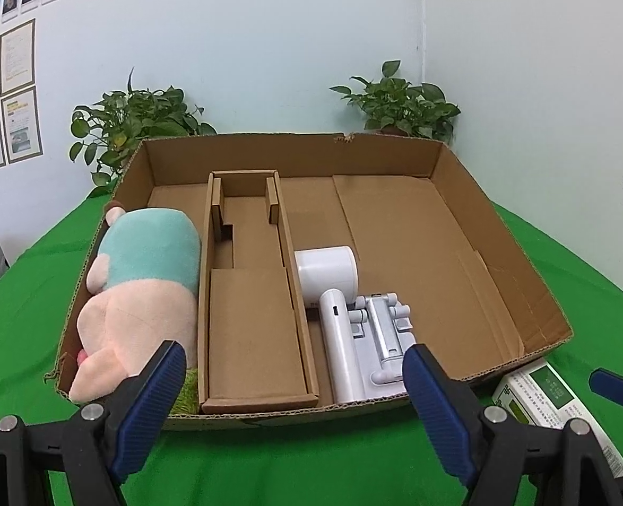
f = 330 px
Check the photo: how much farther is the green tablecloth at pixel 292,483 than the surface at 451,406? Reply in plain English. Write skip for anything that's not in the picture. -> 117 mm more distance.
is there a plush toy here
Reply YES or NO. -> YES
